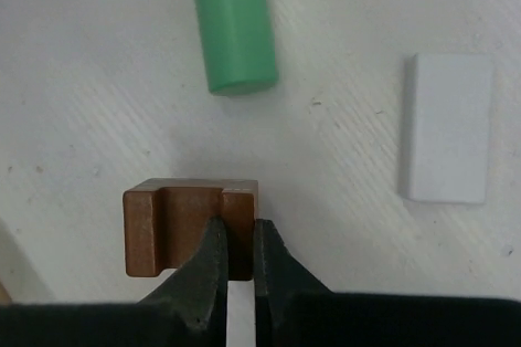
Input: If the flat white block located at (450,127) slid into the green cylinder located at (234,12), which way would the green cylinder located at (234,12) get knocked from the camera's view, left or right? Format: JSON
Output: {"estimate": "left"}
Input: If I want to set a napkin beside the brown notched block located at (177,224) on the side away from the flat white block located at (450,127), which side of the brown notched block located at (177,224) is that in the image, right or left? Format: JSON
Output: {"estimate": "left"}
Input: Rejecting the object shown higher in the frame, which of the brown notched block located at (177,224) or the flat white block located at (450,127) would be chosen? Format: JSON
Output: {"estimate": "the brown notched block"}
